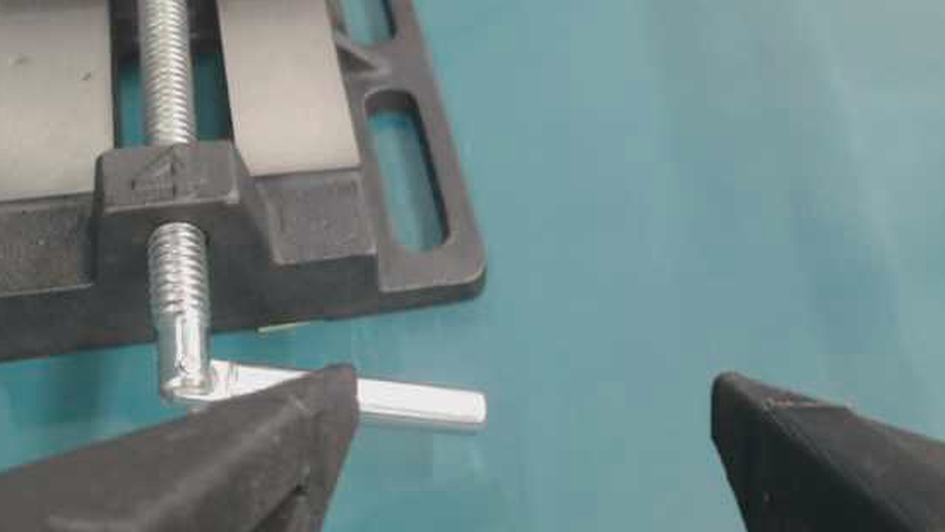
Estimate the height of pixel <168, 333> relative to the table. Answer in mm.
46 millimetres
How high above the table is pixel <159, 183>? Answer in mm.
54 millimetres
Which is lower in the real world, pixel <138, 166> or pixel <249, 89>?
pixel <249, 89>
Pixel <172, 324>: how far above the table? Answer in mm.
46 millimetres
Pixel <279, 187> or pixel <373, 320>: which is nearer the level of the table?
pixel <373, 320>
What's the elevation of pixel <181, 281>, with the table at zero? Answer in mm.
47 millimetres
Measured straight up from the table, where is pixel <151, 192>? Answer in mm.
53 millimetres
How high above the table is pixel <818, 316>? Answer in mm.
0 millimetres
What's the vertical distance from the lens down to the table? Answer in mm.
258 millimetres
